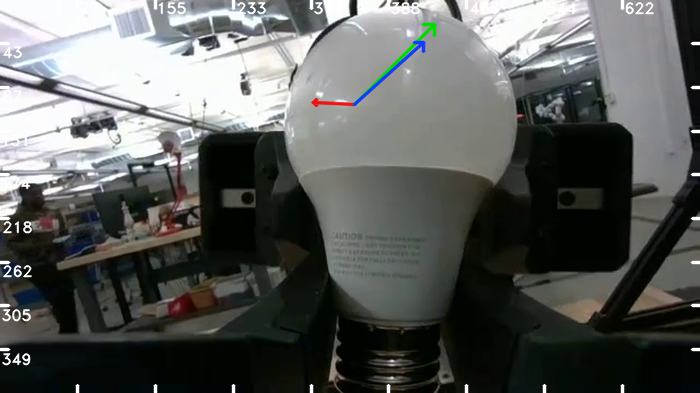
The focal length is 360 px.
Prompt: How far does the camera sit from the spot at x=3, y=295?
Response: 4.4 m.

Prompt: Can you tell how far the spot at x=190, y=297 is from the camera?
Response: 2.5 m.

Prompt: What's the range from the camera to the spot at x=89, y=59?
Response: 3.4 m.

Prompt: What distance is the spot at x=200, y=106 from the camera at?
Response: 4.5 m.

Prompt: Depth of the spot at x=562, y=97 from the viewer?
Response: 4.5 m.

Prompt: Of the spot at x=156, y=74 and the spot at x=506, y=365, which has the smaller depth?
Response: The spot at x=506, y=365.

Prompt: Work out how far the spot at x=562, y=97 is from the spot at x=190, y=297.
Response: 4.8 m.

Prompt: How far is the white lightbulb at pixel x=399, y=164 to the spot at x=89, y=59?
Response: 4.4 m.

